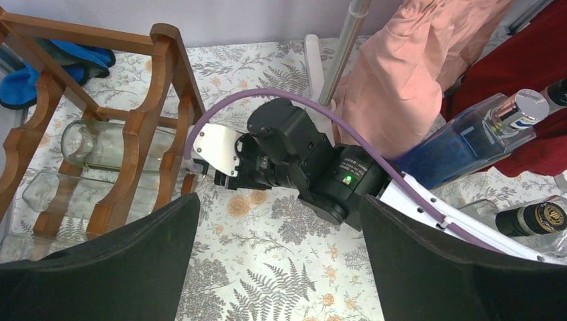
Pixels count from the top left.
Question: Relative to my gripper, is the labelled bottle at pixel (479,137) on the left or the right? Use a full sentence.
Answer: To grasp the labelled bottle at pixel (479,137), the jaws have to slide right.

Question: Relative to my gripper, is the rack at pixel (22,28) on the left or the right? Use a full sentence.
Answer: To grasp the rack at pixel (22,28), the jaws have to slide left.

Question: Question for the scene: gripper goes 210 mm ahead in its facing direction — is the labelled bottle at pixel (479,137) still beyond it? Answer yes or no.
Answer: No.

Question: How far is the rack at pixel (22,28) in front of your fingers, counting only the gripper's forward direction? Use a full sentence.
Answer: In the pointing direction, the distance still to close between the jaws and the rack at pixel (22,28) is 24.8 cm.

